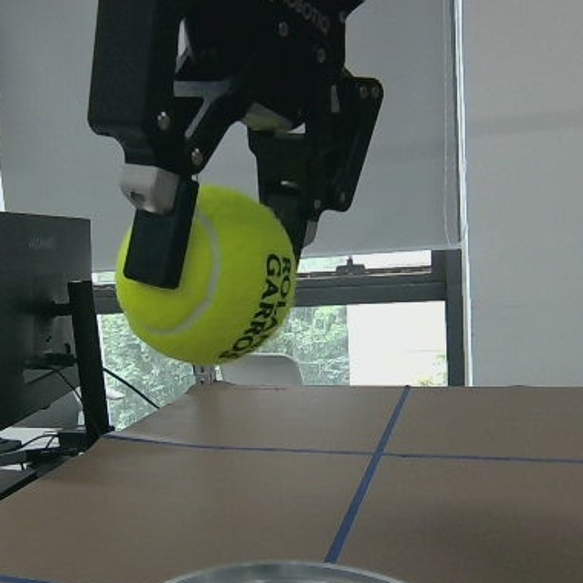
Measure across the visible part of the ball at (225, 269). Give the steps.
Actual size ≈ 7.0 cm
Edges: (134, 329), (284, 231)
Size in the image = √((284 − 134)² + (329 − 231)²) = 179 px
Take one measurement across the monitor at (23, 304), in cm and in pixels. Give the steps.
Actual size ≈ 30.9 cm
Edges: (19, 213), (28, 414)
Size in the image = √((28 − 19)² + (414 − 213)²) = 201 px
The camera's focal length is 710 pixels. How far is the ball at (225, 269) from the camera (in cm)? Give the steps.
Distance from the camera = focal length × actual size / size in the image = 710 × 7.0 / 179 = 27.8 cm
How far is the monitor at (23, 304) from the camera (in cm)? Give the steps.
Distance from the camera = focal length × actual size / size in the image = 710 × 30.9 / 201 = 109.1 cm
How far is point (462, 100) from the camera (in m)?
2.24
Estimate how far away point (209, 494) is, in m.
0.80
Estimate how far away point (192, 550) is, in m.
0.66
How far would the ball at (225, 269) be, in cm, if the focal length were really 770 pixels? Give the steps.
Distance from the camera = focal length × actual size / size in the image = 770 × 7.0 / 179 = 30.1 cm
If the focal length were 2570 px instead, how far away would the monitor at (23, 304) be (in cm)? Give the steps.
Distance from the camera = focal length × actual size / size in the image = 2570 × 30.9 / 201 = 395.1 cm
